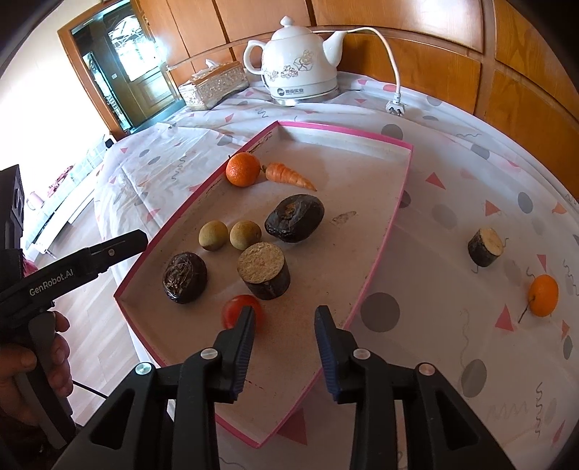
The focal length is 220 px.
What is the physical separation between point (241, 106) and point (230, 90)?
0.522 ft

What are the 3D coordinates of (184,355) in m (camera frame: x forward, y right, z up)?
(0.156, -0.082, -0.085)

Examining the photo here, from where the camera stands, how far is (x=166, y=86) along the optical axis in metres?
2.73

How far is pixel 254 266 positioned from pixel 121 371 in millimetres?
978

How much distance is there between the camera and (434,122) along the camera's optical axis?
26.9 cm

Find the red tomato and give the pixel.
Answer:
(237, 312)

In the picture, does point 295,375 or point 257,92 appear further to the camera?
point 257,92

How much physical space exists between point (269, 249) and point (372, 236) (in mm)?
88

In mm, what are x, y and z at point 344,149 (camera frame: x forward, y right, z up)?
(250, 74, 128)

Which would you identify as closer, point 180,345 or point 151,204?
point 180,345

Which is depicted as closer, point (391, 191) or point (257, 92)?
point (391, 191)

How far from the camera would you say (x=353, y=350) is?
0.08 m

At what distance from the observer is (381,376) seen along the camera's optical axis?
0.06m

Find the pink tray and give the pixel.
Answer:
(384, 231)

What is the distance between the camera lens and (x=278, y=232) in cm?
17.5

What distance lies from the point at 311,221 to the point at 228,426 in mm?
155

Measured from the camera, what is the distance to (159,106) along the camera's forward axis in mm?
2881

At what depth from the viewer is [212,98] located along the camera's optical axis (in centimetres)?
47.5

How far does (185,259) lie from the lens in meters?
0.18
